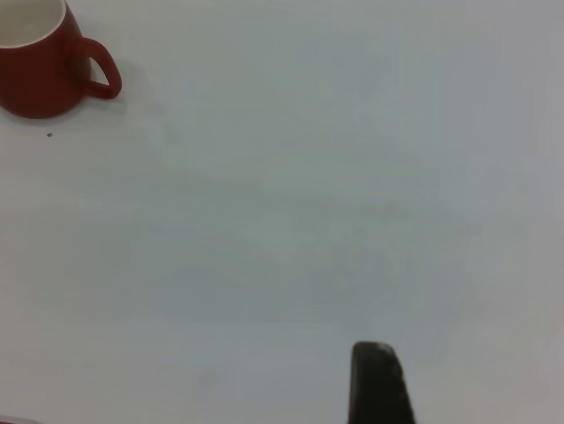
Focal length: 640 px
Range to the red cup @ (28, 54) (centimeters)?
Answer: 50 cm
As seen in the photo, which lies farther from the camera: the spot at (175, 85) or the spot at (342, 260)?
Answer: the spot at (175, 85)
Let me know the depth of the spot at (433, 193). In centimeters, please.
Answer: 56 cm
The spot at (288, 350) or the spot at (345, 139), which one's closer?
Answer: the spot at (288, 350)
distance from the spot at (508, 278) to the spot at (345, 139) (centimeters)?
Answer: 18 cm
